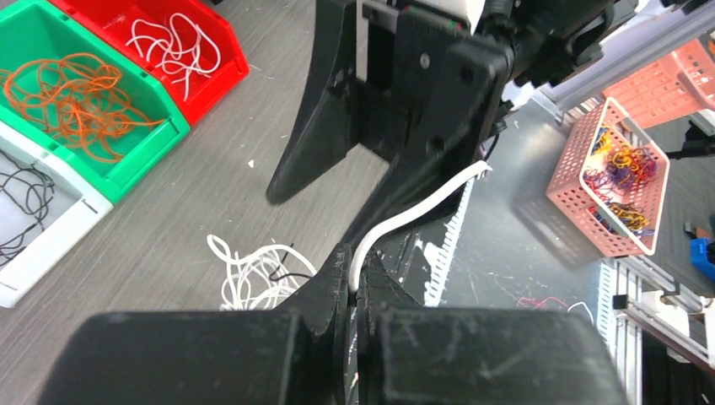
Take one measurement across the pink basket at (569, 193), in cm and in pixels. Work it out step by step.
Physical size ≈ 24.3 cm
Opposite edges: (570, 137), (659, 228)
Size in pixels = √((659 − 570)² + (228 − 137)²) = 127 px
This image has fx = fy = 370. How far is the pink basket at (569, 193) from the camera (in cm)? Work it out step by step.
Depth = focal length × physical size / size in pixels = 370 × 24.3 / 127 = 70.8 cm
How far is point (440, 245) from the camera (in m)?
0.569
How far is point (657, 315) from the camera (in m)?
0.714
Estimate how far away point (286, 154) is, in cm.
20.8
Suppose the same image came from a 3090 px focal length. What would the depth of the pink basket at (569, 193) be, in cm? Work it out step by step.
Depth = focal length × physical size / size in pixels = 3090 × 24.3 / 127 = 591.2 cm
